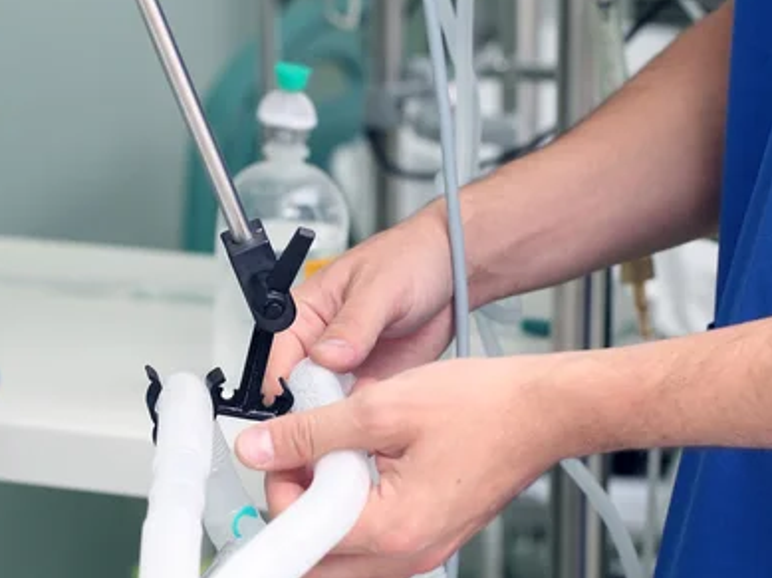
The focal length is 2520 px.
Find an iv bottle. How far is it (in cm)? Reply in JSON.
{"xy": [280, 207], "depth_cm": 174.1}
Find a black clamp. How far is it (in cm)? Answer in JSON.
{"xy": [266, 318], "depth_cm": 124.4}
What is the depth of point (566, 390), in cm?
118.9
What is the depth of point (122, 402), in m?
1.60
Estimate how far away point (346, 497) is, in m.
1.13
